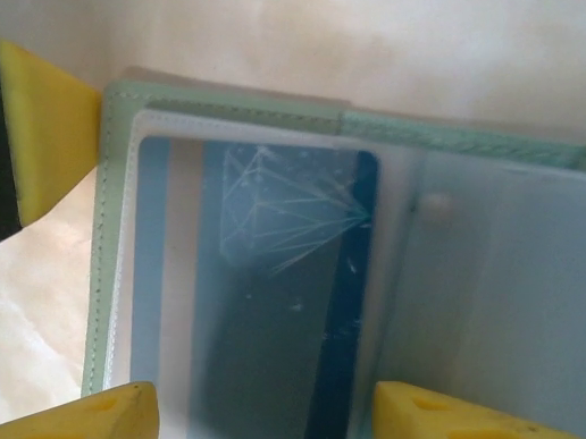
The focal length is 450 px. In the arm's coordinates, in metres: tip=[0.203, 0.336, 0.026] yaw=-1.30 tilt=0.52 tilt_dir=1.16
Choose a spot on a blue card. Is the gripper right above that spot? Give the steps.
Blue card: at (274, 300)
Spot straight below the gripper: (287, 378)
Offset right in the picture ~ -0.004 m
Offset up in the picture ~ 0.019 m
Picture right, in the arm's axes = (cos(yaw), sin(yaw)) = (cos(-1.30), sin(-1.30)) = (0.267, -0.964)
Picture up, in the arm's axes = (-sin(yaw), cos(yaw)) = (0.964, 0.267)
Move = offset right * picture right + offset up * picture up = -0.004 * (0.267, -0.964) + 0.019 * (0.964, 0.267) = (0.017, 0.009) m
Goal = tip + move = (0.203, 0.336) + (0.017, 0.009) = (0.220, 0.345) m
Distance to move = sqrt(0.017**2 + 0.009**2) = 0.019 m
Lined up (within 0.02 m)? 0.019 < 0.02, so yes
